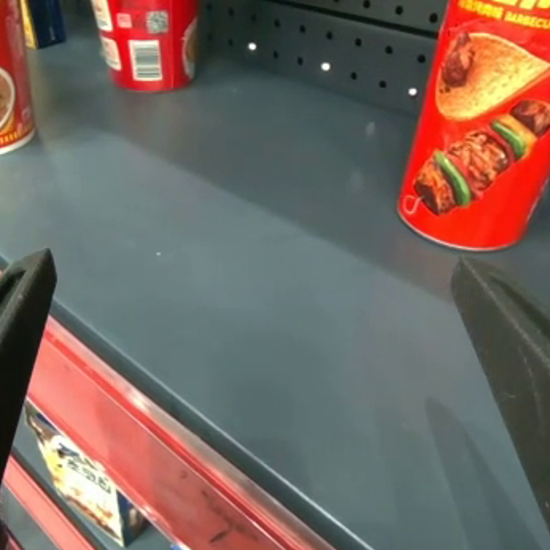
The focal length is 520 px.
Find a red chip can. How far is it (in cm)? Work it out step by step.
Pixel: (147, 24)
Edges: (102, 45), (196, 45)
Size in pixels = 196 − 102 = 94 px
True size ≈ 6.4 cm
Depth = focal length × true size / size in pixels = 520 × 6.4 / 94 = 35.4 cm
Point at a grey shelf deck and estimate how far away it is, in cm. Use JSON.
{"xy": [251, 291], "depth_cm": 22.5}
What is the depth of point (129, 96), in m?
0.363
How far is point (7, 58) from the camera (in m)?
0.282
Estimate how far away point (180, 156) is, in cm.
30.5
